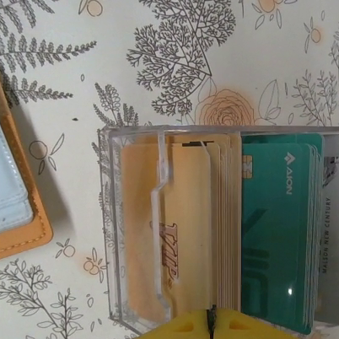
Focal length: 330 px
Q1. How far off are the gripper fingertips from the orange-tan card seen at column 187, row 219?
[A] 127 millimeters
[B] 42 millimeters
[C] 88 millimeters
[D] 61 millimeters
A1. D

